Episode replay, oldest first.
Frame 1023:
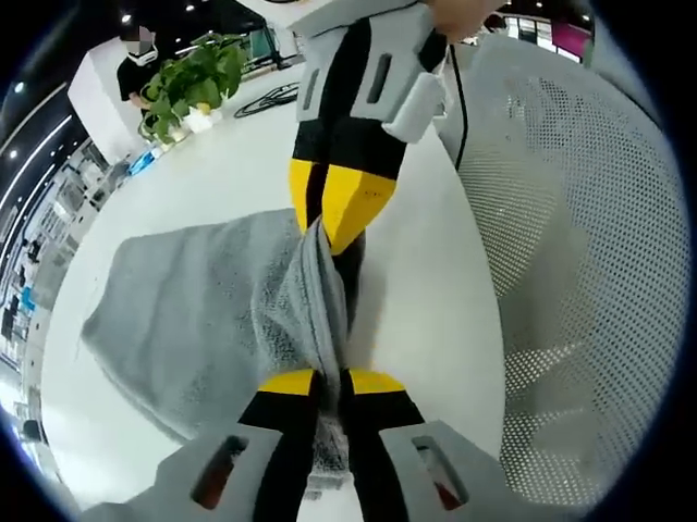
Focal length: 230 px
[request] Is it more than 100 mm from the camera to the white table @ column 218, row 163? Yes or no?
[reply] Yes
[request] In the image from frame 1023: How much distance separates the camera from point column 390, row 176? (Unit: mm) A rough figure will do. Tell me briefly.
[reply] Looks like 93 mm.
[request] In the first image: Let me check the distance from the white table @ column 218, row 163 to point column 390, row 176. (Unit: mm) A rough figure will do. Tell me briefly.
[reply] Best guess: 348 mm.
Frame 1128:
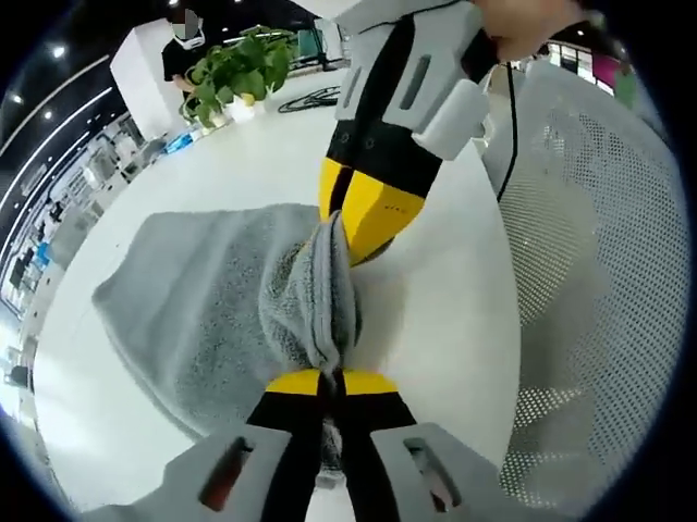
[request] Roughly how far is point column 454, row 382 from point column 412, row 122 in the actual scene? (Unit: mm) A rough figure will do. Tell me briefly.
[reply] My estimate is 129 mm.
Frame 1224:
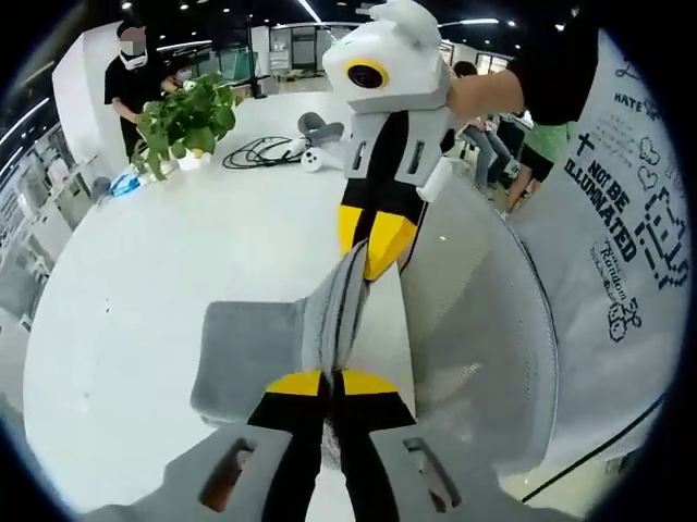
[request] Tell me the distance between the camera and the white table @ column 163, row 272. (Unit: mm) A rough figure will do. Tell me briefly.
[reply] Roughly 360 mm from the viewpoint.
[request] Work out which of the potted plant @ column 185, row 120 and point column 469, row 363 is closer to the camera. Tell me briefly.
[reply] Should be point column 469, row 363.
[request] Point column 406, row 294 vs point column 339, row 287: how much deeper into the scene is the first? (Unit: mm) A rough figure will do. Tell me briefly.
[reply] It's 229 mm farther away.
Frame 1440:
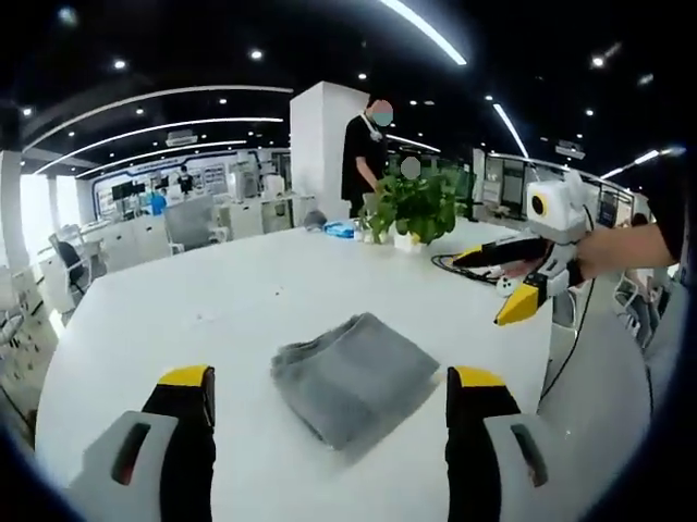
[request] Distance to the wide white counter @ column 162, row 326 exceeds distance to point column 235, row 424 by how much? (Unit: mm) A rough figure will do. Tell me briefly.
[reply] 167 mm more distance.
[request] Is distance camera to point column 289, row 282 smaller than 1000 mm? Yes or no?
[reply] Yes
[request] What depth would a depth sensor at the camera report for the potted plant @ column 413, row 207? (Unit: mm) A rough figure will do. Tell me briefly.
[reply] The potted plant @ column 413, row 207 sits about 742 mm away.
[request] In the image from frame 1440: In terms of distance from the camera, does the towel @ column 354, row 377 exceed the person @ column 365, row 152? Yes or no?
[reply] No
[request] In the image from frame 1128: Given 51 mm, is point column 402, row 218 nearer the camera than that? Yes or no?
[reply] No
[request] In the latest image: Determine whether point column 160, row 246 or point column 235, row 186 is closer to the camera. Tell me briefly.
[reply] Point column 160, row 246 is closer to the camera.
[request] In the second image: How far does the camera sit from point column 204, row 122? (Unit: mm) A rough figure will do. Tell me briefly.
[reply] I'd say 474 mm.
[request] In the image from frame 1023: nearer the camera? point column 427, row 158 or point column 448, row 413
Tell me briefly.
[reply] It looks like point column 448, row 413 is nearer.
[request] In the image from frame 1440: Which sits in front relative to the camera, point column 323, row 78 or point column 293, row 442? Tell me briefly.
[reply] That's point column 293, row 442.
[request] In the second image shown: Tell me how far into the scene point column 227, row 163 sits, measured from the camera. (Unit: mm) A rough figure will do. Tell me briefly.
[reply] 352 mm, roughly.
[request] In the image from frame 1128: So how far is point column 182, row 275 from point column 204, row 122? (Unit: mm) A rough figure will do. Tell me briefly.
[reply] Roughly 567 mm.
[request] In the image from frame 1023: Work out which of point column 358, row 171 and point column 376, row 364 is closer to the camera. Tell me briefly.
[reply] The nearer one is point column 358, row 171.
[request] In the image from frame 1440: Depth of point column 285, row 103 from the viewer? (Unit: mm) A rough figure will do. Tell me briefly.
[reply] Its depth is about 3935 mm.
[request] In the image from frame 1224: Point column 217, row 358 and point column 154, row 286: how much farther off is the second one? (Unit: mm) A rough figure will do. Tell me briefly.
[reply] Roughly 64 mm farther from the camera.
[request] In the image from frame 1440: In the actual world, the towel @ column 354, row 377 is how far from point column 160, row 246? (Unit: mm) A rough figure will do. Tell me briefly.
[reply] Approximately 2555 mm.
